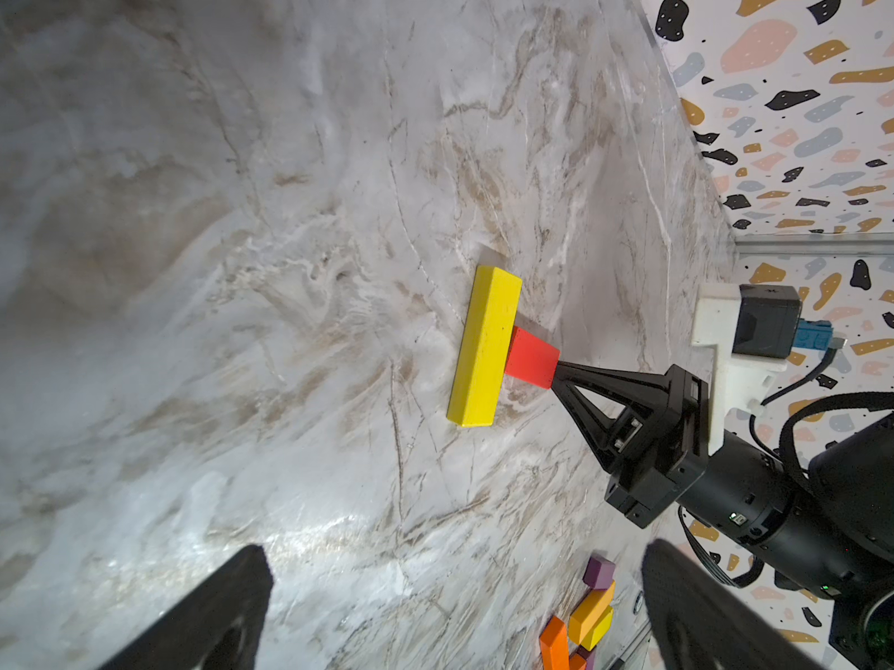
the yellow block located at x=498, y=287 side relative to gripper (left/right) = right
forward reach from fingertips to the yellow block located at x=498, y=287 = 149 mm
